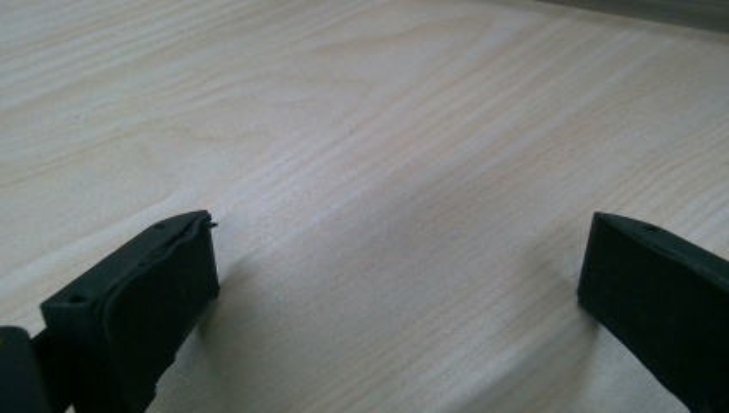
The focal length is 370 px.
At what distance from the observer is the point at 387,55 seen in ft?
0.45

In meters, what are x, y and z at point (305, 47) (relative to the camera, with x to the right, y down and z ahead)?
(-0.021, -0.058, 0.137)

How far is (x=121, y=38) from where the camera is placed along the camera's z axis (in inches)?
5.45

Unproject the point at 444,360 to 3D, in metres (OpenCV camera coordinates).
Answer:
(0.020, 0.039, 0.093)

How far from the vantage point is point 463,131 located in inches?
4.80

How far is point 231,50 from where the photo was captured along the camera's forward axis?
13.6cm

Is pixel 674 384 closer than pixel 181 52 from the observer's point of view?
Yes

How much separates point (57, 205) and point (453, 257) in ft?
0.38

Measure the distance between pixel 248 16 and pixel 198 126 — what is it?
2.10 inches

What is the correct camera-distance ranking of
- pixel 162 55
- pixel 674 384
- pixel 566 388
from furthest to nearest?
pixel 162 55 → pixel 566 388 → pixel 674 384

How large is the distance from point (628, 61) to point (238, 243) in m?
0.15

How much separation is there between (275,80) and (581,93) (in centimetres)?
10.8

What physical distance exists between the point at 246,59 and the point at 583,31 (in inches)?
5.05

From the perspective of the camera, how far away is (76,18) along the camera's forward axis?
14.3cm

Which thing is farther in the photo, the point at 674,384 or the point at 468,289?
the point at 468,289

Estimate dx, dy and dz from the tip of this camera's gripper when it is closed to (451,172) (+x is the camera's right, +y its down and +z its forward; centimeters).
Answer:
(1.7, -1.7, 0.3)

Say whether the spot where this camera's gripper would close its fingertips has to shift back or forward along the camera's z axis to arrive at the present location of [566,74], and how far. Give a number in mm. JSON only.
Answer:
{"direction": "forward", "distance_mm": 21}

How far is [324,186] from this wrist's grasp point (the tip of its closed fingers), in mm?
26

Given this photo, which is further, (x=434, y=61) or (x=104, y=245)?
(x=434, y=61)

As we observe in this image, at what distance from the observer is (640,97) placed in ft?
0.43

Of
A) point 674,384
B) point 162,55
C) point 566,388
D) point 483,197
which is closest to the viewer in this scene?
point 674,384

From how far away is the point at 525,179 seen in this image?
11.5cm

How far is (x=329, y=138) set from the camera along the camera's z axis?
0.12 meters

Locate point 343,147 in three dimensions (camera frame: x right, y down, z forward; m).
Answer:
(-0.006, -0.019, 0.119)

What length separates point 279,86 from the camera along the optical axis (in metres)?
0.13

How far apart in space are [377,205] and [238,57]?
0.08 m

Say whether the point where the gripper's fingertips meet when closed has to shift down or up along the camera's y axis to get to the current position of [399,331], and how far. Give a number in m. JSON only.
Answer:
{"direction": "down", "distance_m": 0.026}
